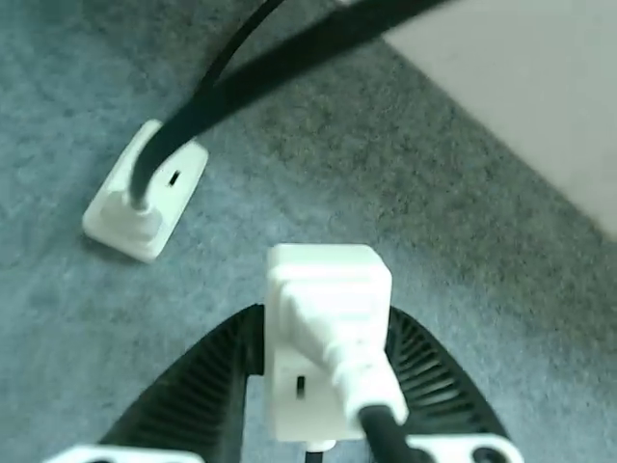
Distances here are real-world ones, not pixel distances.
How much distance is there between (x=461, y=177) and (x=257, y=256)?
139 millimetres

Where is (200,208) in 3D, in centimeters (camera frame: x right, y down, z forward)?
(-5.3, -1.0, 19.3)

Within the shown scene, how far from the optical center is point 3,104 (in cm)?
16.6

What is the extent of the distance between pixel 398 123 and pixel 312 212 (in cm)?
7.8

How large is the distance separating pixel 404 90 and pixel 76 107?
17.0 centimetres

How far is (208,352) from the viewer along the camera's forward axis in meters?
0.099

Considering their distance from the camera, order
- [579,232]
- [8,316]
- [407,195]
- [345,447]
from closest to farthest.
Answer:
1. [8,316]
2. [345,447]
3. [407,195]
4. [579,232]

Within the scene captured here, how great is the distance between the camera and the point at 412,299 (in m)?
0.235

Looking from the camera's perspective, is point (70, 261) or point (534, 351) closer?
point (70, 261)

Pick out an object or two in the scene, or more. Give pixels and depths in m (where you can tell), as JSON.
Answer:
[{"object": "white outlet socket block", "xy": [323, 290], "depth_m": 0.104}, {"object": "white plug", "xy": [347, 371]}, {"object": "pale wall", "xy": [540, 87], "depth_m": 0.232}]

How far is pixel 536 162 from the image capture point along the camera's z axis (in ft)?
0.934

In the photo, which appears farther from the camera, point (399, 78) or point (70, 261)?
point (399, 78)

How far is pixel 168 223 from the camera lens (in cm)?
17.0

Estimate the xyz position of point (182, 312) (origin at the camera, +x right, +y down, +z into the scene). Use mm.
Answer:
(-58, 34, 182)

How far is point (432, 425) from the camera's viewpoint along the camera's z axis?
0.081 metres

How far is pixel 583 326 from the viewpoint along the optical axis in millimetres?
294

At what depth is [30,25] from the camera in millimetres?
174

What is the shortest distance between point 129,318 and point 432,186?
0.173 m
